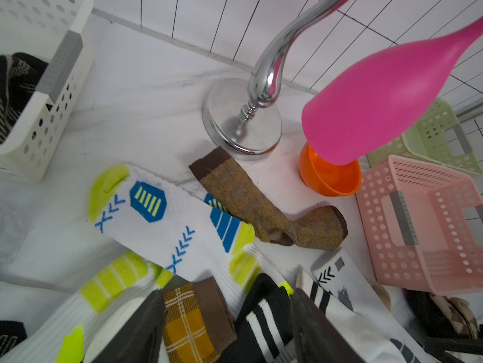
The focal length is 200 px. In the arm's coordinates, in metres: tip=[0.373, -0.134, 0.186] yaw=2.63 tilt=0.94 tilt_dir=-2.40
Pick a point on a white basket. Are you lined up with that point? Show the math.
White basket: pixel (38, 28)
Where the gripper would land if lowered vertically: (167, 284)
Error right in the picture ≈ -0.196 m
Error up in the picture ≈ 0.292 m
Picture right, in the arm's axes = (cos(yaw), sin(yaw)) = (cos(2.63), sin(2.63)) = (-0.872, 0.490)
Picture up, in the arm's axes = (-sin(yaw), cos(yaw)) = (-0.490, -0.872)
Move = error right × picture right + error up × picture up = -0.196 × (-0.872, 0.490) + 0.292 × (-0.490, -0.872) = (0.028, -0.351) m
Target = tip + move = (0.373, -0.134) + (0.028, -0.351) = (0.401, -0.485) m
Distance to move = √(0.028² + (-0.351)²) = 0.352 m
Lined up (within 0.02 m)? 0.352 ≥ 0.02, so no
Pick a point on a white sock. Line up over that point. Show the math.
White sock: pixel (346, 284)
Where the gripper would land if lowered vertically: (167, 284)
Error right in the picture ≈ 0.272 m
Error up in the picture ≈ -0.005 m
Picture right, in the arm's axes = (cos(yaw), sin(yaw)) = (cos(2.63), sin(2.63)) = (-0.872, 0.490)
Picture up, in the arm's axes = (-sin(yaw), cos(yaw)) = (-0.490, -0.872)
Move = error right × picture right + error up × picture up = 0.272 × (-0.872, 0.490) + (-0.005) × (-0.490, -0.872) = (-0.235, 0.138) m
Target = tip + move = (0.373, -0.134) + (-0.235, 0.138) = (0.138, 0.004) m
Distance to move = √((-0.235)² + 0.138²) = 0.273 m
Lined up to begin with (within 0.02 m)? 0.273 ≥ 0.02, so no
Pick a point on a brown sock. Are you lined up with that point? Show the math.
Brown sock: pixel (320, 231)
Where the gripper would land if lowered vertically: (167, 284)
Error right in the picture ≈ 0.222 m
Error up in the picture ≈ 0.065 m
Picture right, in the arm's axes = (cos(yaw), sin(yaw)) = (cos(2.63), sin(2.63)) = (-0.872, 0.490)
Picture up, in the arm's axes = (-sin(yaw), cos(yaw)) = (-0.490, -0.872)
Move = error right × picture right + error up × picture up = 0.222 × (-0.872, 0.490) + 0.065 × (-0.490, -0.872) = (-0.225, 0.052) m
Target = tip + move = (0.373, -0.134) + (-0.225, 0.052) = (0.148, -0.082) m
Distance to move = √((-0.225)² + 0.052²) = 0.231 m
Lined up (within 0.02 m)? 0.231 ≥ 0.02, so no
